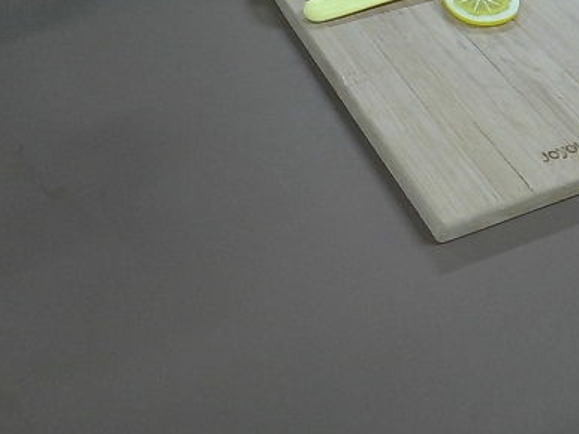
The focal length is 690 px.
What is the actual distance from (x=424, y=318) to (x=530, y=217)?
101mm

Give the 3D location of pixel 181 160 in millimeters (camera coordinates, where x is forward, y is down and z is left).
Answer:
(458, -37, 69)

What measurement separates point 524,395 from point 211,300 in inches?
6.75

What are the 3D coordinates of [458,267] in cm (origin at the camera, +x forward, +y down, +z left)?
(39.0, 2.9, -9.7)

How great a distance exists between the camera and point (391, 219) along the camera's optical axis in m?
0.42

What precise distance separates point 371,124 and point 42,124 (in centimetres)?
22.3

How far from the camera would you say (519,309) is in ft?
1.21

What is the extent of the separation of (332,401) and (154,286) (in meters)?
0.12

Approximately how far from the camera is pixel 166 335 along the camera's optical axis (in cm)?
37.2

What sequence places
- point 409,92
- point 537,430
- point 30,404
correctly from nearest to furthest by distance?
1. point 537,430
2. point 30,404
3. point 409,92

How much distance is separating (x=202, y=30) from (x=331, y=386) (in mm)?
322

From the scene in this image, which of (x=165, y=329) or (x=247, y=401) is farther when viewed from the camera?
(x=165, y=329)

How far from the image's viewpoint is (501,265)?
1.276ft

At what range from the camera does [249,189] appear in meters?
0.44

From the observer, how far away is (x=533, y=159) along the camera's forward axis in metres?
0.42

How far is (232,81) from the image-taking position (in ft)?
1.67

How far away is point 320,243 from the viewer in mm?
407

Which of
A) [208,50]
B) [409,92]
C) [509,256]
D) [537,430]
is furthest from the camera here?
[208,50]

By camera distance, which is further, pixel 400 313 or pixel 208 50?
pixel 208 50

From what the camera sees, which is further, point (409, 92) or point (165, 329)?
point (409, 92)

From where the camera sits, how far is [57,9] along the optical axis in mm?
580

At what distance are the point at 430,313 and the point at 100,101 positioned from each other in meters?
0.28

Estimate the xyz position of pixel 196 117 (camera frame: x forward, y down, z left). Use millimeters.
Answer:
(485, -69, 64)
